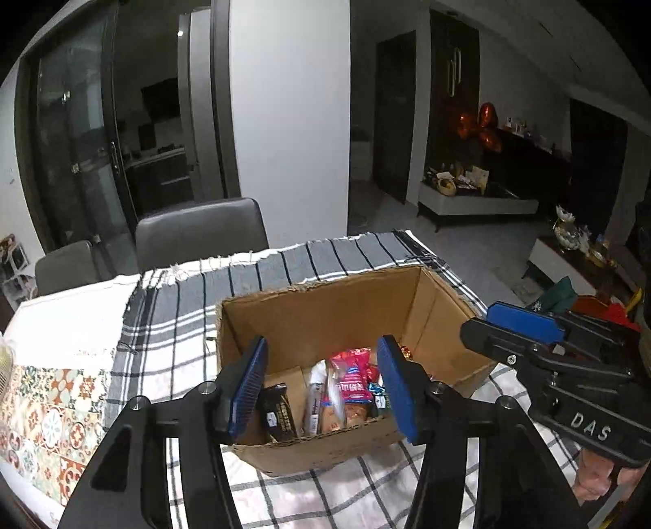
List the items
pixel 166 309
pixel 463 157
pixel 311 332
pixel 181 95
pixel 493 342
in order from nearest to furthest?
pixel 493 342, pixel 311 332, pixel 166 309, pixel 181 95, pixel 463 157

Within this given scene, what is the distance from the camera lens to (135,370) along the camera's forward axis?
0.312 m

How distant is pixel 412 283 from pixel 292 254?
34.2 centimetres

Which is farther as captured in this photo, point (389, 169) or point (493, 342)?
point (389, 169)

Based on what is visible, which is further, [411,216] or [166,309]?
[411,216]

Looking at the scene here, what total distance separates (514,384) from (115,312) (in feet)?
2.571

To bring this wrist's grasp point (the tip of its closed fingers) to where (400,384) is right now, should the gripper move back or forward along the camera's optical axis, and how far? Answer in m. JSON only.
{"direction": "back", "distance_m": 0.046}

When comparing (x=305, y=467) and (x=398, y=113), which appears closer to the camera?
(x=305, y=467)

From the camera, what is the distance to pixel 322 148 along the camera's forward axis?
1189mm

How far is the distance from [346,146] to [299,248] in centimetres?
90.0

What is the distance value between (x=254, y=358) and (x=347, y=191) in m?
1.393

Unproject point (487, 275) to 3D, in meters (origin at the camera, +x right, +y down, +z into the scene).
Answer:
(1.309, -0.015, 1.688)

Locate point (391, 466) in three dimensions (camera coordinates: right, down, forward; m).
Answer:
(0.080, 0.221, 0.223)

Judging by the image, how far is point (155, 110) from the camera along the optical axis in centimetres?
220.7

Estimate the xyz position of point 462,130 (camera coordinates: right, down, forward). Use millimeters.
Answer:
(1383, -1450, 1878)

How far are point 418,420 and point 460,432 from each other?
0.048 feet

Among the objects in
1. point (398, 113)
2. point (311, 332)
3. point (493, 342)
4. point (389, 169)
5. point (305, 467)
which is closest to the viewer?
point (493, 342)

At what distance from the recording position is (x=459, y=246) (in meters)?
2.016

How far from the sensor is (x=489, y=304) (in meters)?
1.430

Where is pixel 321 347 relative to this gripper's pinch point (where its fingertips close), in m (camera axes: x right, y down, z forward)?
(-0.002, 0.055, 0.182)

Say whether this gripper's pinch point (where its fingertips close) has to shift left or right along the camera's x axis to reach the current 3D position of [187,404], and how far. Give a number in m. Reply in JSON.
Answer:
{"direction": "left", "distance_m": 0.045}

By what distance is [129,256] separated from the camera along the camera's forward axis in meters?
1.314

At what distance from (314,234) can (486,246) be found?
170.9cm

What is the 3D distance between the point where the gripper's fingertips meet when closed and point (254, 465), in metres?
0.135

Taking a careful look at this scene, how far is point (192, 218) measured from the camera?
0.574 meters

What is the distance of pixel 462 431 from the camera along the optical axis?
5.6 centimetres

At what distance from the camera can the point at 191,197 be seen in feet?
9.242
